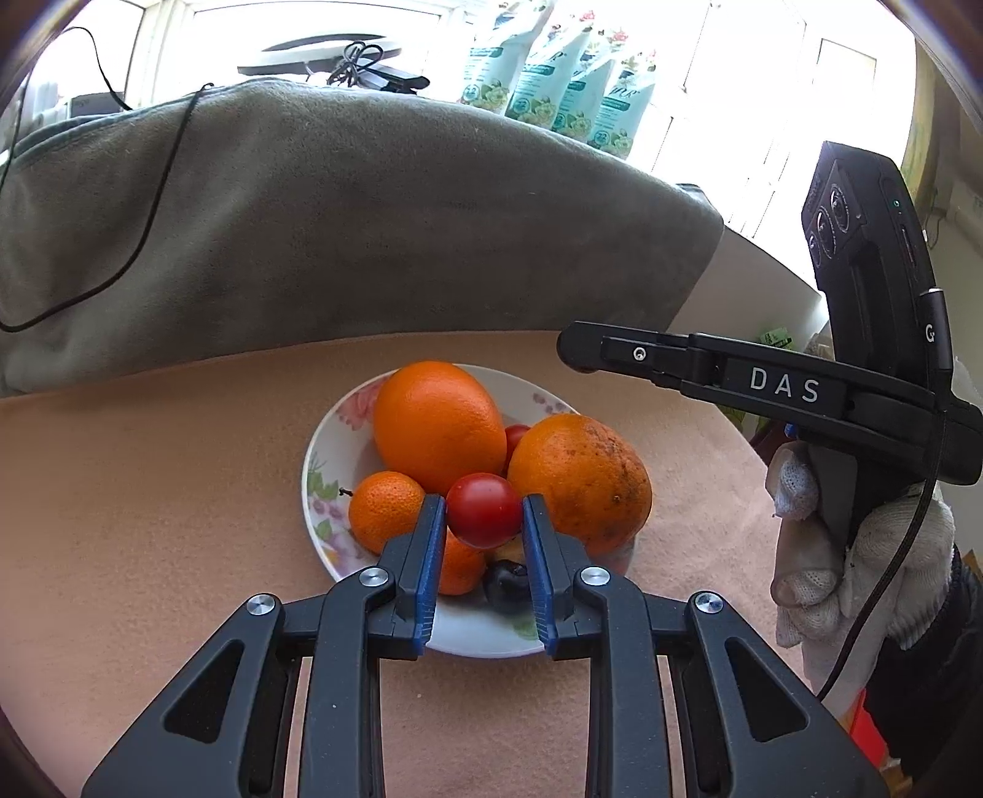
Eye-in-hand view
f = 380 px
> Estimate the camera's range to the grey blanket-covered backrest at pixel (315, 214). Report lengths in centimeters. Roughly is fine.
approximately 18 cm
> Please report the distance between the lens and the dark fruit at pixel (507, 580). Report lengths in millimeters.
approximately 147 mm
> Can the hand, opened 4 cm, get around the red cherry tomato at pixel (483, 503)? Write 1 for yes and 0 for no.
1
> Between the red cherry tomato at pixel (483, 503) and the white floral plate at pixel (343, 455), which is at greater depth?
the white floral plate
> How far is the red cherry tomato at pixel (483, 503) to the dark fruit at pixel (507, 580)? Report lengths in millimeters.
approximately 56 mm
